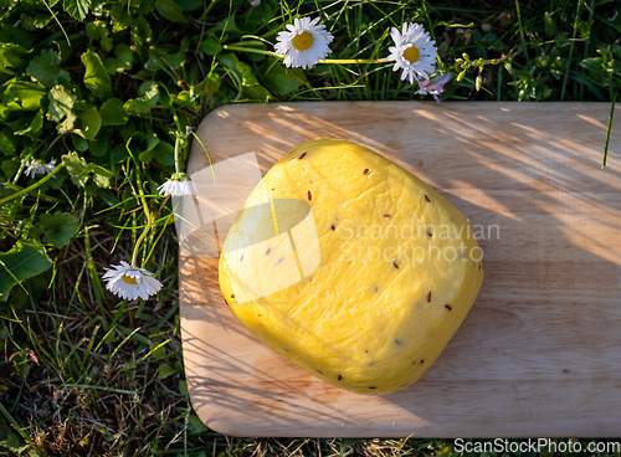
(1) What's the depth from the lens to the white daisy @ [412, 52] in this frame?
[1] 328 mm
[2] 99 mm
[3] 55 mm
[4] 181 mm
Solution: [1] 328 mm
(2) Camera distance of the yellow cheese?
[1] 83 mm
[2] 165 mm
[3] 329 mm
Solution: [3] 329 mm
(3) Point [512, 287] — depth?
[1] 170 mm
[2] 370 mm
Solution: [2] 370 mm
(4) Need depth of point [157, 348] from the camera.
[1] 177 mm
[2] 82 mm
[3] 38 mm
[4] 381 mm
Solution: [4] 381 mm
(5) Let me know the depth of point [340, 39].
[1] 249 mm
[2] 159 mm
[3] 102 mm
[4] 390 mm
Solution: [4] 390 mm
